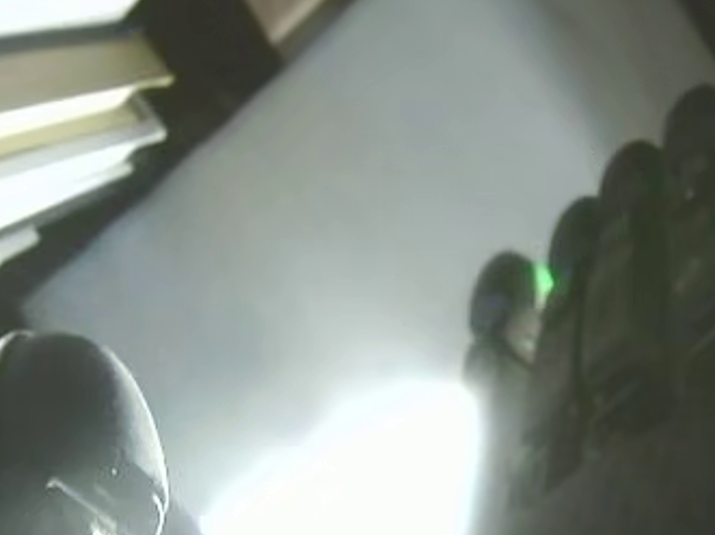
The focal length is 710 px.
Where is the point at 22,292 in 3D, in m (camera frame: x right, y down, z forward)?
(-0.258, 0.024, 0.640)

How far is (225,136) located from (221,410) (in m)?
0.225

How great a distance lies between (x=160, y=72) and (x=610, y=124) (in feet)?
0.664

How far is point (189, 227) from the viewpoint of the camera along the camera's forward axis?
0.518 metres

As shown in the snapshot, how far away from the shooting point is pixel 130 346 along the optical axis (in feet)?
1.977

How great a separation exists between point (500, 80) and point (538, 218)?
0.237 feet

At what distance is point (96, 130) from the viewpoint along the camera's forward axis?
326 mm

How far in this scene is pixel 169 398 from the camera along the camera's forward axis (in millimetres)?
612

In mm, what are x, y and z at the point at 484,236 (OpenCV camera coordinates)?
(70, -19, 401)

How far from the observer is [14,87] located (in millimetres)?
275

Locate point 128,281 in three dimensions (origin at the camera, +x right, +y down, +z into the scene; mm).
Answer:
(-161, 13, 572)

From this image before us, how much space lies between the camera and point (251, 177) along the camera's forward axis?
47.1 cm

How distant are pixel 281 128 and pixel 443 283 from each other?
12.6cm

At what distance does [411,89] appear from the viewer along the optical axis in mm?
387

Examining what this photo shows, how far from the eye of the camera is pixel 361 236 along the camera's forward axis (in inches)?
17.53

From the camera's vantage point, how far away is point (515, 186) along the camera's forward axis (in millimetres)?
378

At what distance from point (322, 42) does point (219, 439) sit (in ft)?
1.112

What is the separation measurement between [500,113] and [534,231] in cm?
6.4

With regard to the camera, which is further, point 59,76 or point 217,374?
point 217,374
